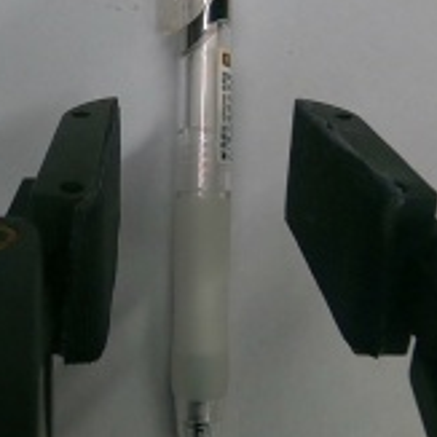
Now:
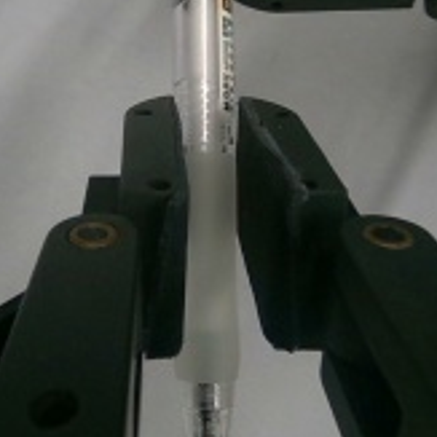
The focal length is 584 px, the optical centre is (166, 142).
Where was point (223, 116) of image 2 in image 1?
moved
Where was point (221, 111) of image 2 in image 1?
moved
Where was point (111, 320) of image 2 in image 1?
on the gripper
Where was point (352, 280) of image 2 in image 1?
on the gripper
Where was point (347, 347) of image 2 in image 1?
on the gripper
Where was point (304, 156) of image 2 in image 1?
on the gripper
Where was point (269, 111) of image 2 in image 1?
on the gripper
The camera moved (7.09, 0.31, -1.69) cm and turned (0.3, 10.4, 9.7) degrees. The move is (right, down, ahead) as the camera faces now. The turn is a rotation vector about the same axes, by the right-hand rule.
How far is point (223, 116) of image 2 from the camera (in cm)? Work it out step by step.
In image 1: it moved, so can't triangulate
Depth by eye ≈ 10.1 cm
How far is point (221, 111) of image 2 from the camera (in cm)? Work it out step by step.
In image 1: it moved, so can't triangulate
Depth by eye ≈ 10.1 cm
